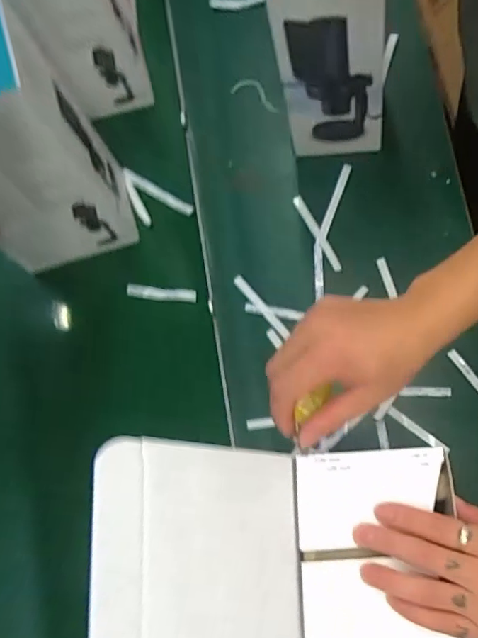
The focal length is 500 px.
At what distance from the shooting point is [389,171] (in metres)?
0.716

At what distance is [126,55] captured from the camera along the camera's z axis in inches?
31.77

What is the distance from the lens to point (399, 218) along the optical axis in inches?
29.06

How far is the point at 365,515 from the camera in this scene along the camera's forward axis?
33.5cm

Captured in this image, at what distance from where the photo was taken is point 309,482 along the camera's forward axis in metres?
0.354

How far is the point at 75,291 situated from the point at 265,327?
0.379 m

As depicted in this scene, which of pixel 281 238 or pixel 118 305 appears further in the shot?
pixel 118 305

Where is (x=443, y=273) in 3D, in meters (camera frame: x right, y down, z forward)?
(0.148, -0.030, 0.354)

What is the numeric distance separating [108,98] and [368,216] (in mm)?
373

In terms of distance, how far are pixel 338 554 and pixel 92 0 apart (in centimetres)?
69.0

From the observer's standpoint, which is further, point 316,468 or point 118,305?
point 118,305

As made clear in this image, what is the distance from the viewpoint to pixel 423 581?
28.6 cm

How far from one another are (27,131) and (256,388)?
33.3 cm

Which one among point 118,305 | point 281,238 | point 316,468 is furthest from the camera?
point 118,305

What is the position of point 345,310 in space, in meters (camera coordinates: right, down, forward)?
(0.078, -0.002, 0.357)

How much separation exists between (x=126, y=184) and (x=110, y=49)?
0.148m

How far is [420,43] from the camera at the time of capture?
3.230ft

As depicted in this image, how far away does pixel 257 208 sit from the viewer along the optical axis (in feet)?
2.608

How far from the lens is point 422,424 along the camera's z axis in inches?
22.36

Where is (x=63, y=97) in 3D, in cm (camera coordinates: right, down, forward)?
(-16.9, -21.7, 70.8)

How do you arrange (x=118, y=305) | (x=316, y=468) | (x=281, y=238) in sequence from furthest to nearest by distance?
(x=118, y=305) > (x=281, y=238) > (x=316, y=468)

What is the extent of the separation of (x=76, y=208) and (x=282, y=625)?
54.5 cm

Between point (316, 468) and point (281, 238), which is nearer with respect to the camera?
point (316, 468)
